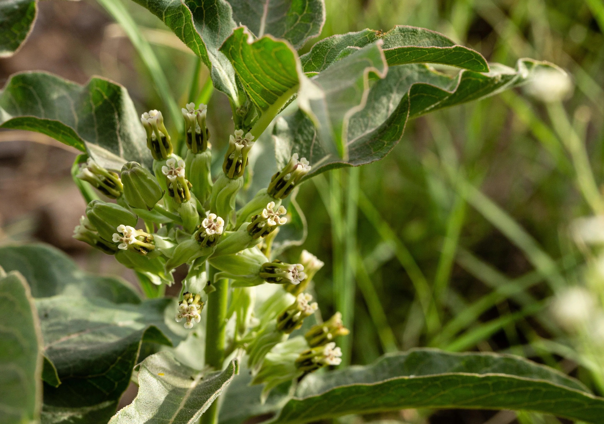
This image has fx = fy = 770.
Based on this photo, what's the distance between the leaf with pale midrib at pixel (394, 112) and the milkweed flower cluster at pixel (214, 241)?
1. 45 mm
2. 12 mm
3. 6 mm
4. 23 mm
1
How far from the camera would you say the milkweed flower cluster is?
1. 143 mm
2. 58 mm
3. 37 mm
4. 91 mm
1
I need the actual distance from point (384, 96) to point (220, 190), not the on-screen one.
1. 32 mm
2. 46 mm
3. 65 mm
2
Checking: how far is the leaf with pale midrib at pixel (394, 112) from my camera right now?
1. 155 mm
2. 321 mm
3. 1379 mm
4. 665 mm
1
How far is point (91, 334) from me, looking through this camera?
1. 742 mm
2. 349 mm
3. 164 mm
3
